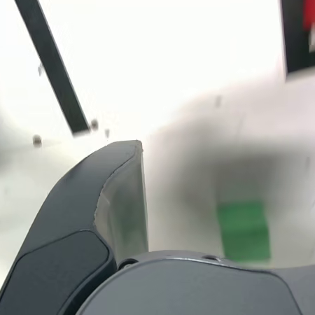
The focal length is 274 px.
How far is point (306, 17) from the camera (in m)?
0.187
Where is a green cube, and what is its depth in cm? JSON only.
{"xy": [243, 231], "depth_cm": 23.1}
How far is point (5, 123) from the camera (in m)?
0.270
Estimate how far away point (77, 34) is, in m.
0.220
